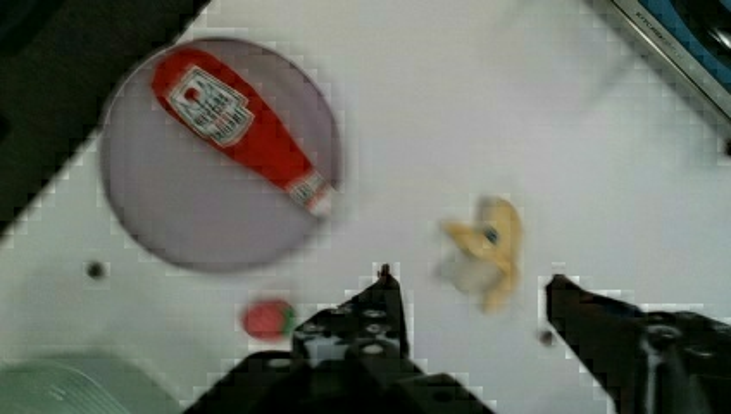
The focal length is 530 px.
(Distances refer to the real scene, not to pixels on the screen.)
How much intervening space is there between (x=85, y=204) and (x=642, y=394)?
58.4 centimetres

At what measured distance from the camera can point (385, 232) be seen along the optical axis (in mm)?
579

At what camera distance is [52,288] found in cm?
57.2

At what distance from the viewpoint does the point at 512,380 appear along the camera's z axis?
22.81 inches

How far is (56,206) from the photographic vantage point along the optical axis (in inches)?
22.37

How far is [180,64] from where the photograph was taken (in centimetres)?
53.1

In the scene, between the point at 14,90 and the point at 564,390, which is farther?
the point at 14,90

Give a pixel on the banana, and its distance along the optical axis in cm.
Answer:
[488, 250], 57.8 cm

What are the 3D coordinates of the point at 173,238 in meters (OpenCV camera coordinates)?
(-0.216, 0.041, 0.575)

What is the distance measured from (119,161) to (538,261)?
456mm

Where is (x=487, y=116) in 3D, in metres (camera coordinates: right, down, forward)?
(0.125, -0.094, 0.586)

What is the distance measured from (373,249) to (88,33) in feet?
3.467

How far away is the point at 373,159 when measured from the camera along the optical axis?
585 millimetres

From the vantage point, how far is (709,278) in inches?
23.24

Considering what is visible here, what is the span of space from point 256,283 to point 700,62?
53.1 cm

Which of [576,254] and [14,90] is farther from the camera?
[14,90]

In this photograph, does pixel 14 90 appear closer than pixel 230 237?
No

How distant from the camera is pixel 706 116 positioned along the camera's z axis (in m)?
0.593
